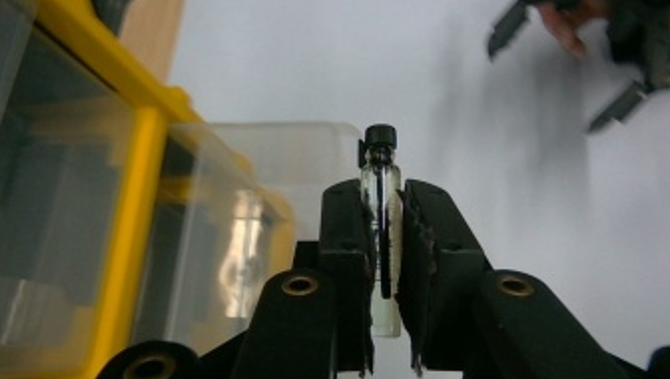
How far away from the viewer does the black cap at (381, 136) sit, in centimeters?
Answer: 9.6 cm
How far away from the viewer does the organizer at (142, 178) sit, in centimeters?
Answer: 19.2 cm
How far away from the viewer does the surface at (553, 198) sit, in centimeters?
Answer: 36.2 cm
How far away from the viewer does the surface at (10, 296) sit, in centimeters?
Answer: 13.7 cm
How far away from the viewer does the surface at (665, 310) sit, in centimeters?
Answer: 31.8 cm
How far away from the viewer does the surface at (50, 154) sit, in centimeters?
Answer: 15.4 cm
